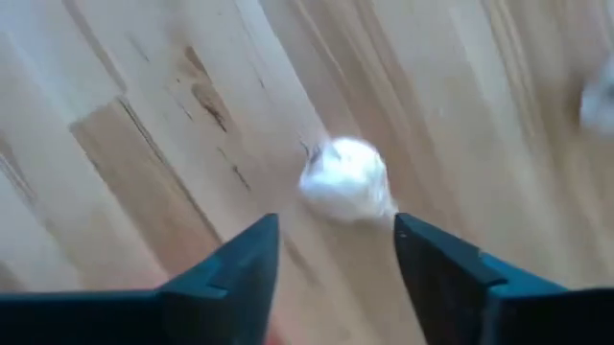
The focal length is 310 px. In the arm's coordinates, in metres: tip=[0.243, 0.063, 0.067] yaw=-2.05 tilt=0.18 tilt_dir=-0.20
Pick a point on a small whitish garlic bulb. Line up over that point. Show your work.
Small whitish garlic bulb: at (343, 188)
Where the gripper would land: (339, 198)
Error right in the picture ≈ 0.002 m
Error up in the picture ≈ 0.005 m
Picture right, in the arm's axes = (cos(yaw), sin(yaw)) = (cos(-2.05), sin(-2.05)) = (-0.461, -0.887)
Picture up, in the arm's axes = (-sin(yaw), cos(yaw)) = (0.887, -0.461)
Move = error right × picture right + error up × picture up = 0.002 × (-0.461, -0.887) + 0.005 × (0.887, -0.461) = (0.004, -0.004) m
Goal = tip + move = (0.243, 0.063) + (0.004, -0.004) = (0.247, 0.059) m
Distance to move = √(0.004² + (-0.004)²) = 0.006 m
Lined up before the move (within 0.02 m)? 0.006 < 0.02, so yes
